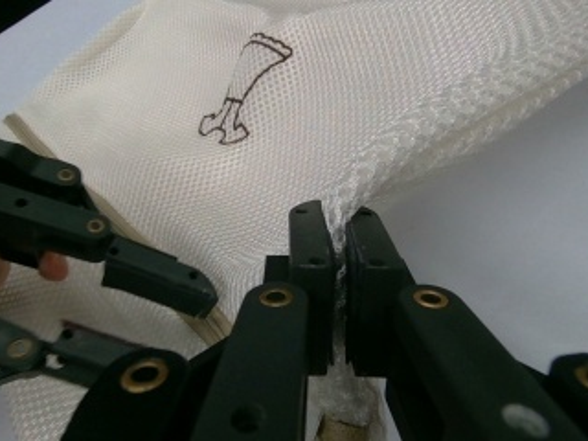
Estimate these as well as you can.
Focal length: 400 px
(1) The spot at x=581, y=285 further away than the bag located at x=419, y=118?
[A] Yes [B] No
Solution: [A] Yes
